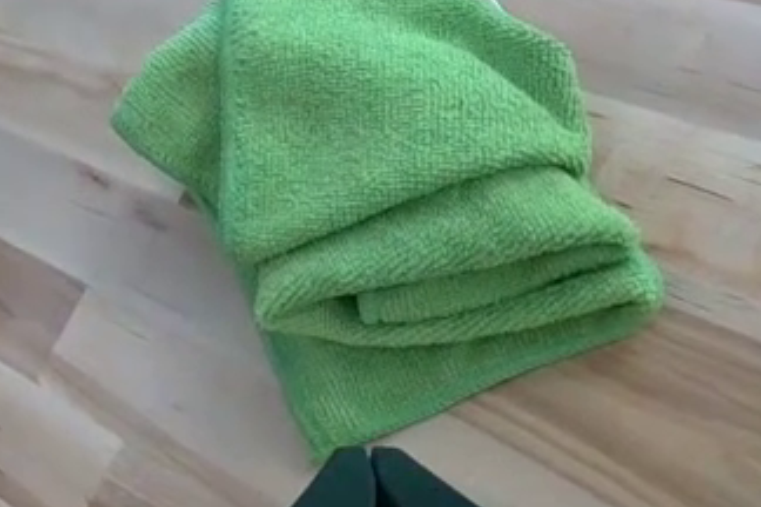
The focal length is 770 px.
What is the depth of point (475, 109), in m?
0.22
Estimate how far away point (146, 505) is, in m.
0.27
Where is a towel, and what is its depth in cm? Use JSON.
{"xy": [409, 186], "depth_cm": 21.6}
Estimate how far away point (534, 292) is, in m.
0.23
